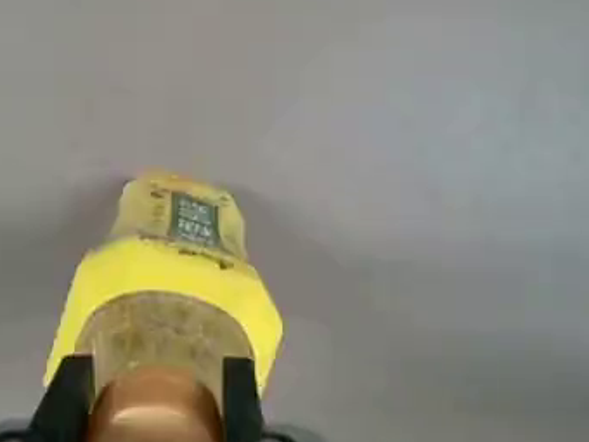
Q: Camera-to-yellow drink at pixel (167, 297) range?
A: Roughly 17.7 cm.
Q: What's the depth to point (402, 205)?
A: The camera is 39.8 cm from point (402, 205).
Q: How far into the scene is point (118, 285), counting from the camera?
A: That's 17.8 cm.
